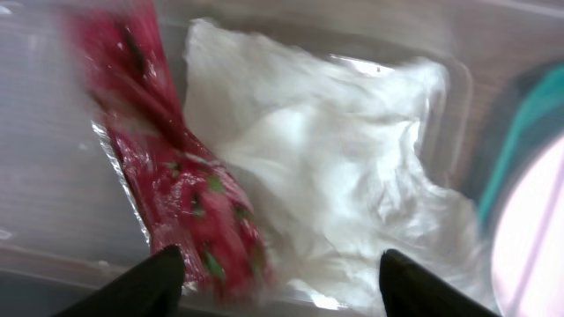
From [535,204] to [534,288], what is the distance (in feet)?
0.188

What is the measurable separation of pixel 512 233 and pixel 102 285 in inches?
10.57

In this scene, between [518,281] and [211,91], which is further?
[518,281]

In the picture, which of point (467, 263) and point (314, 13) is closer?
point (314, 13)

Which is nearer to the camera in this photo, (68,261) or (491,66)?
(491,66)

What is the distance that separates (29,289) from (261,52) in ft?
0.743

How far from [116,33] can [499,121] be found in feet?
0.751

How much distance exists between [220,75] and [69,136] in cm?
10.6

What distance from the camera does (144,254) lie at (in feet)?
0.620

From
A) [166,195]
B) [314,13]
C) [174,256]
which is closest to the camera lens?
[174,256]

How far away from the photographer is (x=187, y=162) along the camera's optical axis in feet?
0.560

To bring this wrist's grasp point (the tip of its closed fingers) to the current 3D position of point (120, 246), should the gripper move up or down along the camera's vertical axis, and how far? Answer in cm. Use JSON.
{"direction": "down", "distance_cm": 2.5}

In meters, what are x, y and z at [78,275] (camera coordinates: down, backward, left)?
(0.078, -0.192, 0.138)

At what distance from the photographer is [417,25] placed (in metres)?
0.156

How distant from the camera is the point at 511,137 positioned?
0.544ft

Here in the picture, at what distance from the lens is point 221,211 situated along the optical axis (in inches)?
6.58

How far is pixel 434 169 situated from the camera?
0.562 feet

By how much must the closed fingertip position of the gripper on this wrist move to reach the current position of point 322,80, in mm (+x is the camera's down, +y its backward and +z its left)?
(-75, -54, -22)

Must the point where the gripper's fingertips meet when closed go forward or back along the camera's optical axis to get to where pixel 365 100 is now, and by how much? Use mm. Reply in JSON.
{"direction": "forward", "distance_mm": 49}

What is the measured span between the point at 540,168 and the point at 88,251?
0.952 feet

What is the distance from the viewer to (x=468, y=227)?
0.174 m

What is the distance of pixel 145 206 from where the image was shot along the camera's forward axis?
0.177 meters

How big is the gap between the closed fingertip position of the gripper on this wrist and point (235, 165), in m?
0.080

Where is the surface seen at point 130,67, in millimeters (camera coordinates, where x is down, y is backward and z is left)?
(-55, -170, 91)

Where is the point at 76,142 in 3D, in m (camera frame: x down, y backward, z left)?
(-0.011, -0.178, 0.129)

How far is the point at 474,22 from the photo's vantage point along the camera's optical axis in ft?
0.514

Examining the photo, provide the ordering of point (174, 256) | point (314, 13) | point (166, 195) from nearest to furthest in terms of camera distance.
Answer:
point (174, 256), point (314, 13), point (166, 195)
